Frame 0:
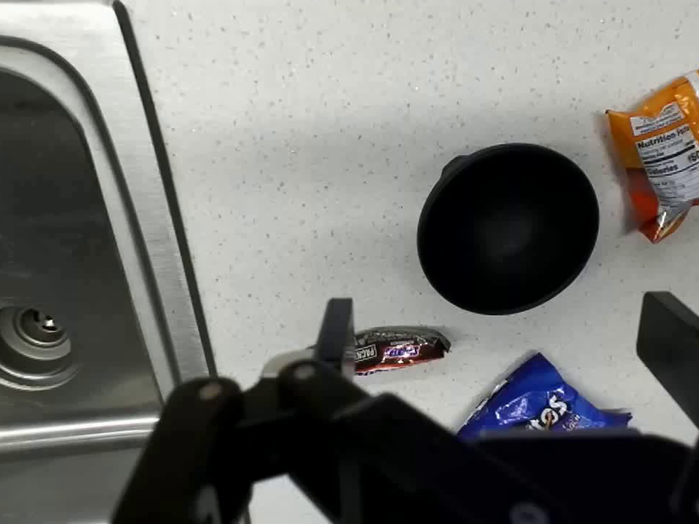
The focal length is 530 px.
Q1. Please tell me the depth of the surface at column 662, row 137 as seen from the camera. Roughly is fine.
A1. 332 millimetres

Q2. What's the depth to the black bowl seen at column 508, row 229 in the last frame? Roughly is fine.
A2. 368 millimetres

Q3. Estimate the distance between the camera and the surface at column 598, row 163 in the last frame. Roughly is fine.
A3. 370 millimetres

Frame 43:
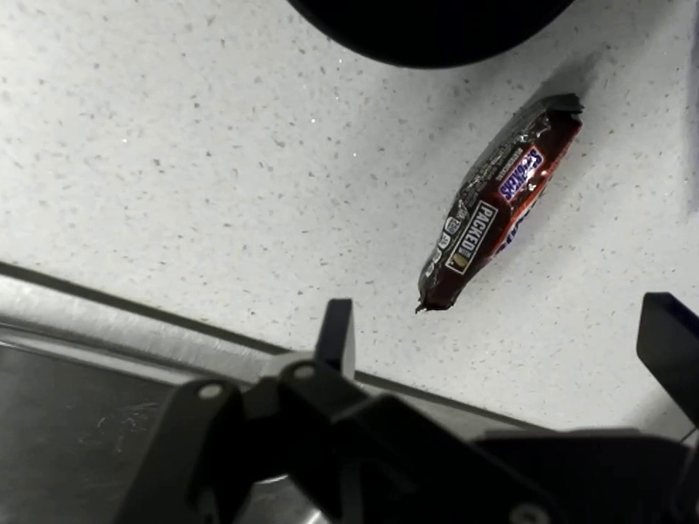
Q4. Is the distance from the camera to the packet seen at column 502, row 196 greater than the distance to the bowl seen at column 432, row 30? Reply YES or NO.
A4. YES

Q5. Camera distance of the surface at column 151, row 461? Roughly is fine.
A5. 93 millimetres

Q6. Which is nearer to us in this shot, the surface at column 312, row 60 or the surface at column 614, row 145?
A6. the surface at column 312, row 60

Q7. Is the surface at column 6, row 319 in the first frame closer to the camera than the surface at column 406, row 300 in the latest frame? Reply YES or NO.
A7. NO

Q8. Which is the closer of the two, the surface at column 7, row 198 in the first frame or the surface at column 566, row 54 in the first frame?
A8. the surface at column 566, row 54 in the first frame

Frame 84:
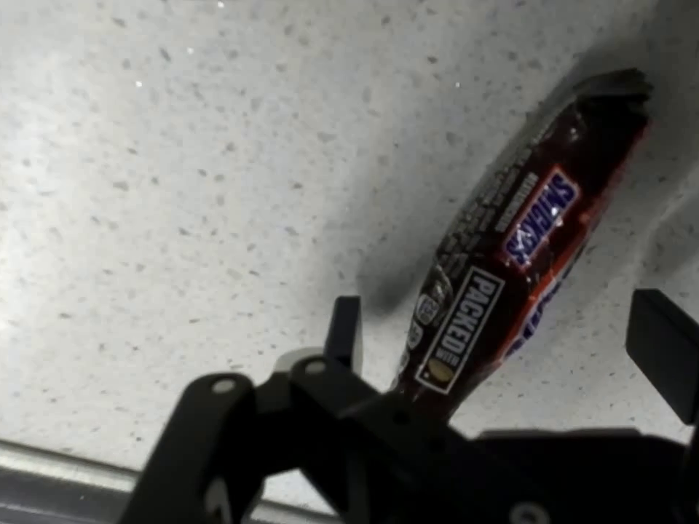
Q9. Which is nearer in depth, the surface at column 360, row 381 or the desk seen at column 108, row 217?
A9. the surface at column 360, row 381

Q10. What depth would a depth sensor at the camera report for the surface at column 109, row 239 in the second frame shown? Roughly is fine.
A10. 244 millimetres

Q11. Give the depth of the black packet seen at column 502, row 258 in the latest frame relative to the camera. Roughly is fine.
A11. 129 millimetres

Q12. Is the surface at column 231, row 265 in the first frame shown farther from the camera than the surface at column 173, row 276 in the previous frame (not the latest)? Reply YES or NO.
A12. YES

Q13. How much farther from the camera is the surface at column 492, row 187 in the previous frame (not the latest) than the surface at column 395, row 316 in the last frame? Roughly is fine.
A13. 72 millimetres

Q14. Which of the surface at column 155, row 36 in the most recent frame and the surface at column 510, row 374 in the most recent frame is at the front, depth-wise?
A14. the surface at column 155, row 36 in the most recent frame

